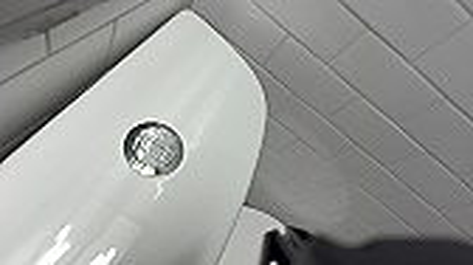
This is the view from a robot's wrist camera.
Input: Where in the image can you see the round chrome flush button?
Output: column 153, row 148
